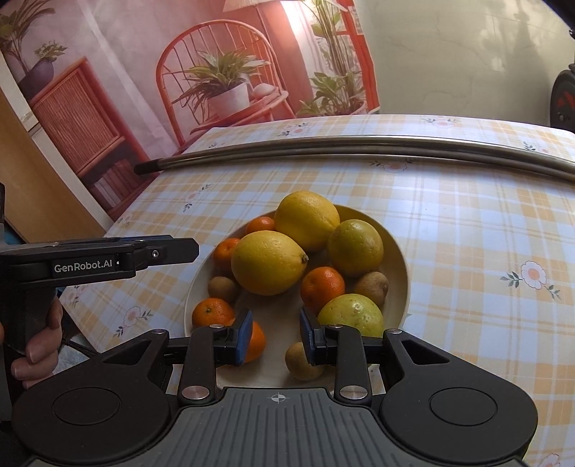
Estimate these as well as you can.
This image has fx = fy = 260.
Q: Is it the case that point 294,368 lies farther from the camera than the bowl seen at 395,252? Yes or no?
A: No
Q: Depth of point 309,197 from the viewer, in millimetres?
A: I'd estimate 234 millimetres.
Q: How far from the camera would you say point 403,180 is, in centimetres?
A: 28.8 centimetres, roughly.
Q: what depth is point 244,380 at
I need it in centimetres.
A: It's about 19.5 centimetres away.
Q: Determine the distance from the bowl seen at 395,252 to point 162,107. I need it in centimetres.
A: Straight line: 75.3 centimetres.
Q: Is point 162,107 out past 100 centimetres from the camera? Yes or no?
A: No
